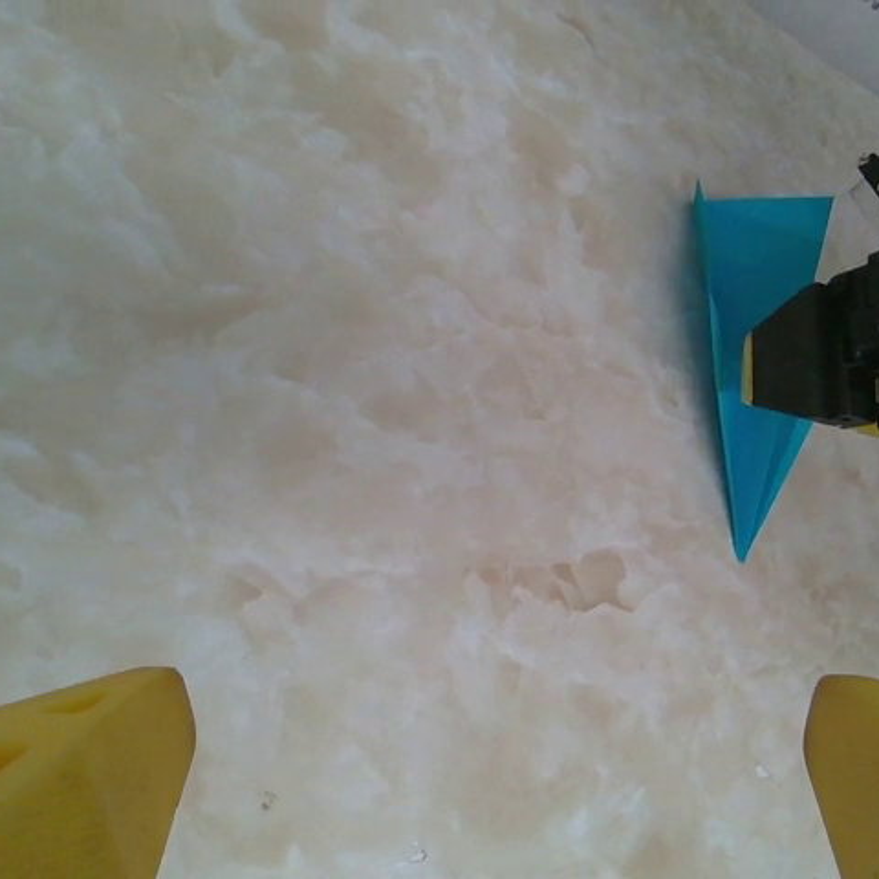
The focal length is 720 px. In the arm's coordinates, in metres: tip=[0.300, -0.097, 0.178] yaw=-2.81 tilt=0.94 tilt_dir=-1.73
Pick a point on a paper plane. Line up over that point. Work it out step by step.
Paper plane: pixel (731, 303)
Where the gripper would land: (212, 697)
Gap right in the image ≈ 0.235 m
Gap up in the image ≈ 0.203 m
Image right, in the arm's axes = (cos(yaw), sin(yaw)) = (cos(-2.81), sin(-2.81)) = (-0.946, -0.326)
Image up, in the arm's axes = (-sin(yaw), cos(yaw)) = (0.326, -0.946)
Move = gap right * image right + gap up * image up = 0.235 * (-0.946, -0.326) + 0.203 * (0.326, -0.946) = (-0.156, -0.269) m
Goal = tip + move = (0.300, -0.097) + (-0.156, -0.269) = (0.144, -0.366) m
Distance to move = sqrt((-0.156)^2 + (-0.269)^2) = 0.311 m
Lined up already (within 0.02 m)? 0.311 >= 0.02, so no
